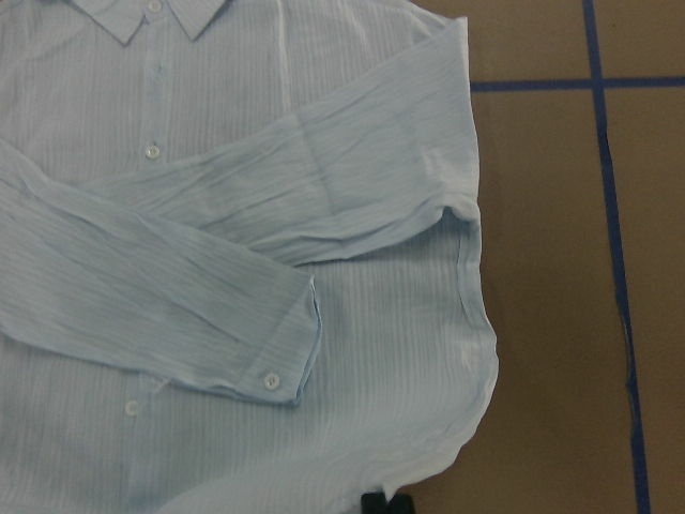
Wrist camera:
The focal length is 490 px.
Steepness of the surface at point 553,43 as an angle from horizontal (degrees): 0 degrees
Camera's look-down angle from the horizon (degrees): 77 degrees
